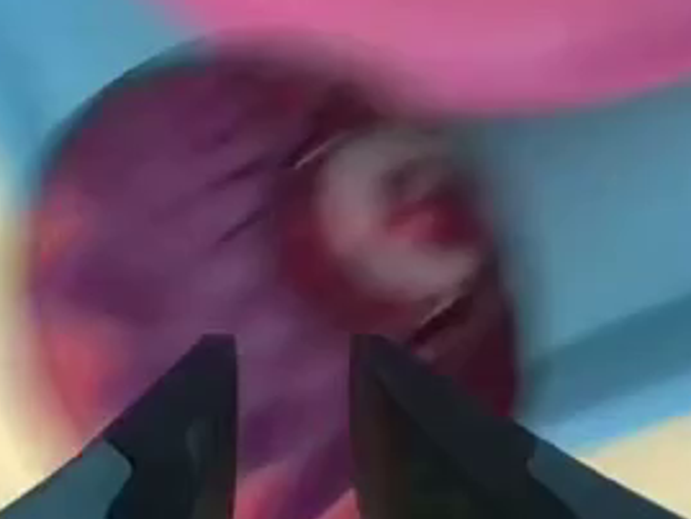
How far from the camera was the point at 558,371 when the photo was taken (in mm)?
230

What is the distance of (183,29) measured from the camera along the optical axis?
0.24 m

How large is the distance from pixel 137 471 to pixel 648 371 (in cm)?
17.8

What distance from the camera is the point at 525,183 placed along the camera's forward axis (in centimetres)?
22.7

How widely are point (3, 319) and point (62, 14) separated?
104 mm

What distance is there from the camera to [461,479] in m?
0.07

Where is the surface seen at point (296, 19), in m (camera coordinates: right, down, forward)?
(-0.014, -0.066, 0.227)

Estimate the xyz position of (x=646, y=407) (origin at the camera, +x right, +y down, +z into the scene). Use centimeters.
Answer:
(7.1, 3.5, 21.5)

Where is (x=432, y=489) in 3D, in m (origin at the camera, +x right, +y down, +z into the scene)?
(0.007, 0.020, 0.077)

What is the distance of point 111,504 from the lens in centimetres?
6.0

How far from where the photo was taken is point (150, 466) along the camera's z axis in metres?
0.07

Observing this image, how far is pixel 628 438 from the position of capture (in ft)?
0.71

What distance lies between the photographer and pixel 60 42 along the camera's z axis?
250 mm

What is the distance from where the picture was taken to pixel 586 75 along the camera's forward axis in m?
0.21
